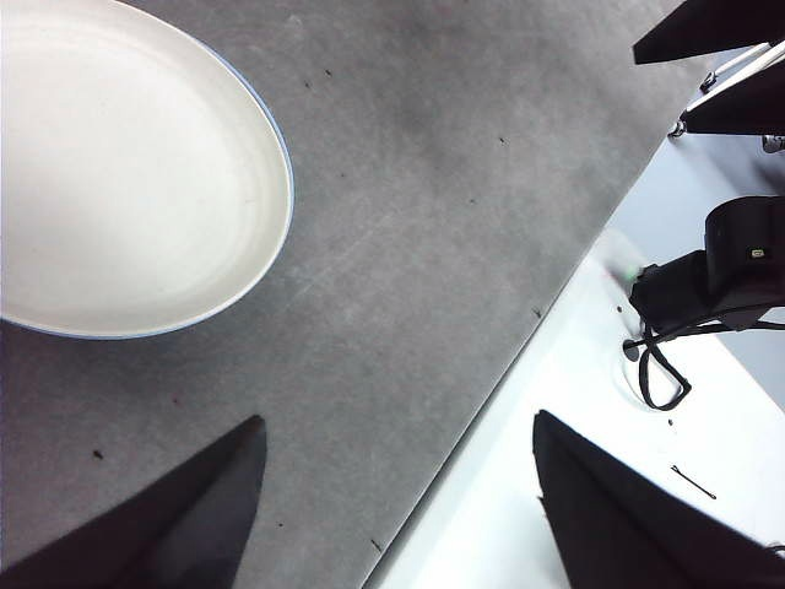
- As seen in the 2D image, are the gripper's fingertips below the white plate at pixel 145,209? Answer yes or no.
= yes
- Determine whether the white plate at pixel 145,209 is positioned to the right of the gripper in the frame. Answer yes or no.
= no
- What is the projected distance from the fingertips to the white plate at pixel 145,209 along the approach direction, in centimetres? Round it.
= 20
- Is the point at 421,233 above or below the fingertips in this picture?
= above
